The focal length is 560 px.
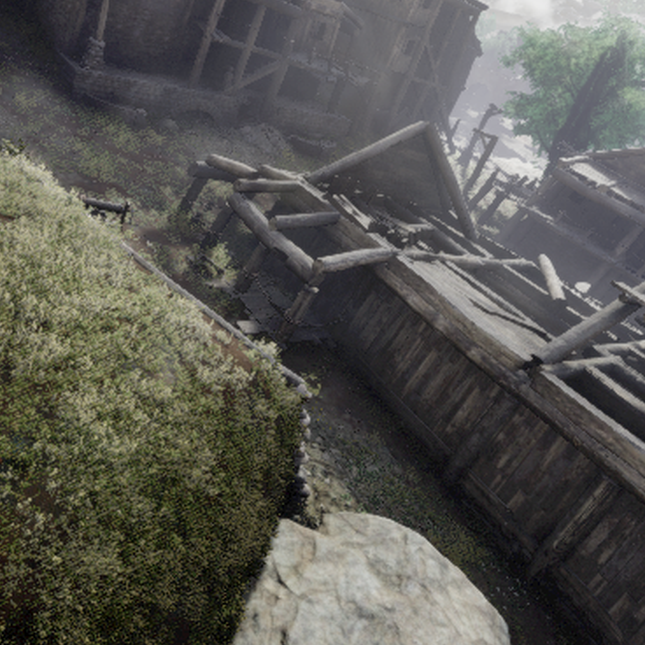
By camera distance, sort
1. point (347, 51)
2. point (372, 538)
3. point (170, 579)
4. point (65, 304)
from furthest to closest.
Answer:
point (347, 51) → point (372, 538) → point (65, 304) → point (170, 579)

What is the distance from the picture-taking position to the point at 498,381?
45.4 ft

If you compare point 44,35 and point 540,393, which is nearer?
point 540,393

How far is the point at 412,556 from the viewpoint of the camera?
10423 millimetres

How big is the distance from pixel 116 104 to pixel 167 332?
17309 mm

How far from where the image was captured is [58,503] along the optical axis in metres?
6.23

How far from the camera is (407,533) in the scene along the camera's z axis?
428 inches

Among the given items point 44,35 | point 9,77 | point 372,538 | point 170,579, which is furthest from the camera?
point 44,35

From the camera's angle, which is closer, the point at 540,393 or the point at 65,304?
the point at 65,304

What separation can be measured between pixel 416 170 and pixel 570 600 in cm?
1465

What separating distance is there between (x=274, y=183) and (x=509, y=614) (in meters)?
12.5

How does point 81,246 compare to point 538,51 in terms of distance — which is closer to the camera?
point 81,246

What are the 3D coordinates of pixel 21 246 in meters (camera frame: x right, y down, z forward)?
(-4.77, -1.20, 8.25)

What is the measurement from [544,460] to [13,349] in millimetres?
11006

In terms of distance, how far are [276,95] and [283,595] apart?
80.3ft

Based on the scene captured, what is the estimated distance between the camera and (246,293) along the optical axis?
664 inches

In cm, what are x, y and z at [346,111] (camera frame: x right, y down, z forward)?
(153, -1440, 3705)

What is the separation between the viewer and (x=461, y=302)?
15345mm

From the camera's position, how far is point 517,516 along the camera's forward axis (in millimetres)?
13683

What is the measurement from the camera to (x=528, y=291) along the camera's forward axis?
20089 millimetres

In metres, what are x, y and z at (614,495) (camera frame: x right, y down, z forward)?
(5.56, 3.24, 12.39)

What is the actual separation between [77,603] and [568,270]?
29921 millimetres

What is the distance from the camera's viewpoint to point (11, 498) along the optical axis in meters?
5.97
